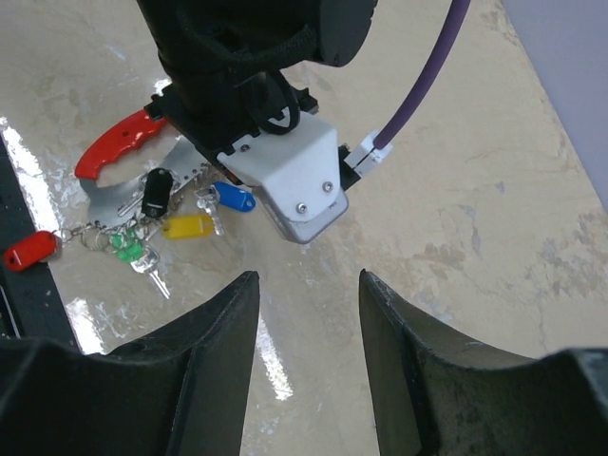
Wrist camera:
Dragging a cursor across the photo from the right edge to the left edge, which would it pass first, the red fob at pixel <34, 249> or the blue-tagged key at pixel <235, 199>?
=> the blue-tagged key
After rotating the image 180 degrees, is the blue-tagged key at pixel <235, 199> on the left or right of the red fob at pixel <34, 249>?
=> left
